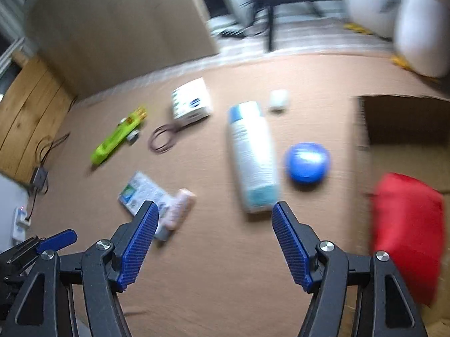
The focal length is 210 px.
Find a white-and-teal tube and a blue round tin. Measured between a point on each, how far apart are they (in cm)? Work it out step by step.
White-and-teal tube: at (253, 156), depth ≈ 23.3 cm
Blue round tin: at (307, 168), depth ≈ 21.3 cm
Offset in the image plane ≈ 6.0 cm
Depth offset = 23.3 - 21.3 = 2.0 cm
Total distance = sqrt(offset in the image plane^2 + depth offset^2) = sqrt(6.0^2 + 2.0^2) = 6.3 cm
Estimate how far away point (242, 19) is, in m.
0.422
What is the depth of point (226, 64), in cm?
38.9
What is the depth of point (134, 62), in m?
0.479
